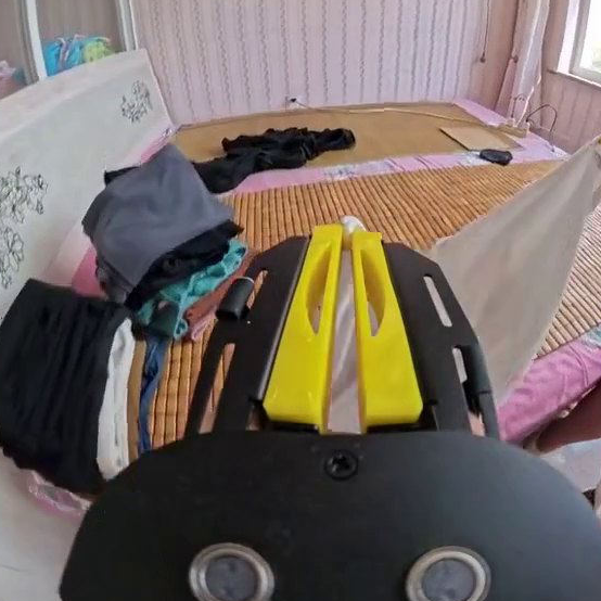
How far is the spot at pixel (532,151) from where the picture was taken? Round it. Write numbers in words. Four feet
How far is the spot at pixel (481,16) from where the picture was taken? Round it. Write numbers in words. Four feet
How far is the spot at pixel (250,209) from where the picture was taken? Round it. Write numbers in words. Three feet
How far is the spot at pixel (332,102) from where the picture was taken? Round it. Write numbers in words. Six feet
How far is the spot at pixel (398,43) from where the picture was taken? Round it. Write numbers in words. Five feet
How far is the spot at pixel (336,26) from where the picture was taken? Round it. Write numbers in words. Five feet
